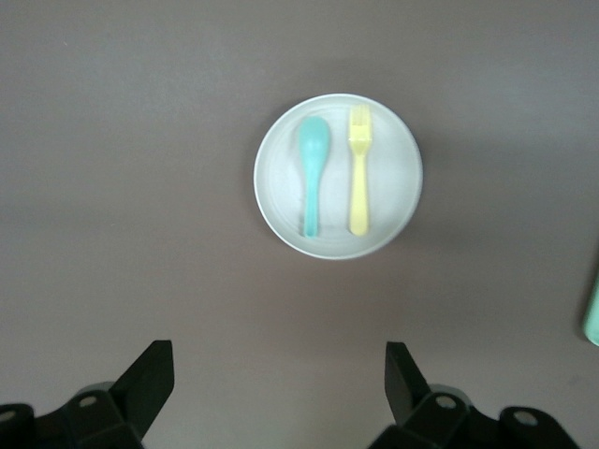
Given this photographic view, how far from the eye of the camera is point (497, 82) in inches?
16.43

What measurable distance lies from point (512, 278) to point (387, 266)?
17.3 cm

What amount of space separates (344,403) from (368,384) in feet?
0.155

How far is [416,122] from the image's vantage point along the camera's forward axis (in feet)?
1.410

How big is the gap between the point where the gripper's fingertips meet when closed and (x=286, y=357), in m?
0.375

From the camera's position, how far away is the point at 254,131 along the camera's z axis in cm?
43.2

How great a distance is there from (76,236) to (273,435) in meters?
0.408

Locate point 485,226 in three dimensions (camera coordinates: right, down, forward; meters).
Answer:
(0.236, -0.002, 0.466)

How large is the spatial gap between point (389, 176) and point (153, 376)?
1.214 feet

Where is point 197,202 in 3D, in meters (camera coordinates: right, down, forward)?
(-0.132, -0.033, 0.455)

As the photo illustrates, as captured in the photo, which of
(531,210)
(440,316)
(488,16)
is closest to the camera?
(488,16)

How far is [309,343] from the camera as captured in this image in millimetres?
512

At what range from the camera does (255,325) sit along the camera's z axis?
50.3cm

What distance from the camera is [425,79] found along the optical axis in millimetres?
416

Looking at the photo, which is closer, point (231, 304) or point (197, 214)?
point (197, 214)

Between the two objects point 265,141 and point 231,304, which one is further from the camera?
point 231,304

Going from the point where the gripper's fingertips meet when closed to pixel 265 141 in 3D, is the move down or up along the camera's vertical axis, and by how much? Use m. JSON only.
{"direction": "up", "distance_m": 0.164}

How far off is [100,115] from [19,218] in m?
0.175

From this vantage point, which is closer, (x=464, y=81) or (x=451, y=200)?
(x=464, y=81)

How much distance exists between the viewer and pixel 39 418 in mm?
104

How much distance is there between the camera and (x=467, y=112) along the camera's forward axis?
427mm

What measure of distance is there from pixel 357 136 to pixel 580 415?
55.0 centimetres

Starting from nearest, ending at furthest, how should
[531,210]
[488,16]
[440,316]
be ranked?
1. [488,16]
2. [531,210]
3. [440,316]

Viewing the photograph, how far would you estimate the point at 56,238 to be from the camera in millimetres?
466

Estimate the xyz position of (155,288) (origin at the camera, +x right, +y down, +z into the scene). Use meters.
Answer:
(-0.197, 0.081, 0.487)

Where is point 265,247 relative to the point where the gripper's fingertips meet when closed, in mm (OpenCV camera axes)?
(-38, -38, 308)

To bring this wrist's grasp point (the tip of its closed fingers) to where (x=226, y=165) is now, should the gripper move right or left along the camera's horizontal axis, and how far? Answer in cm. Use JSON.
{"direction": "left", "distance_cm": 8.2}
